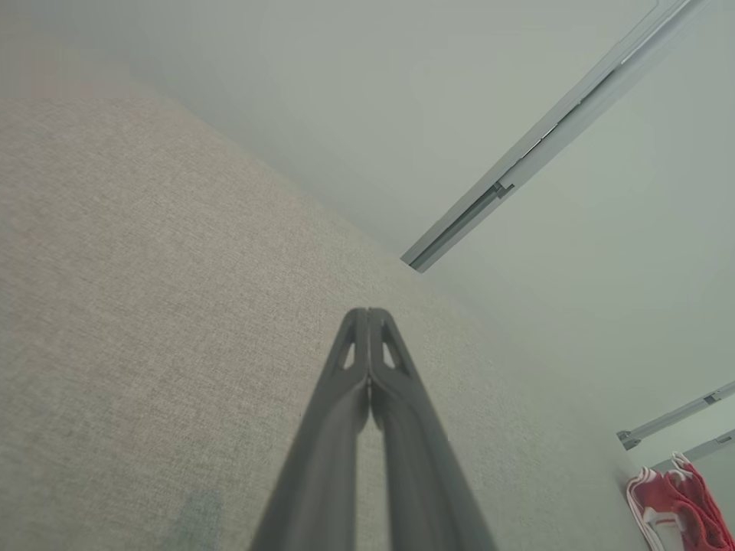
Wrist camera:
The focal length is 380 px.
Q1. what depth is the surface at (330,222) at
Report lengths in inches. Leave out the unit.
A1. 15.9

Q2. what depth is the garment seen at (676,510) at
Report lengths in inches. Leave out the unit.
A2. 16.1

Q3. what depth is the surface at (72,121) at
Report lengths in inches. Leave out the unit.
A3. 9.8

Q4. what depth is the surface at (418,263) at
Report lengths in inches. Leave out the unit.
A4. 32.3

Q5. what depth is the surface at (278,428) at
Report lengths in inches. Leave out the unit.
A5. 7.7

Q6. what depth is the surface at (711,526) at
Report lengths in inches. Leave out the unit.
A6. 15.2

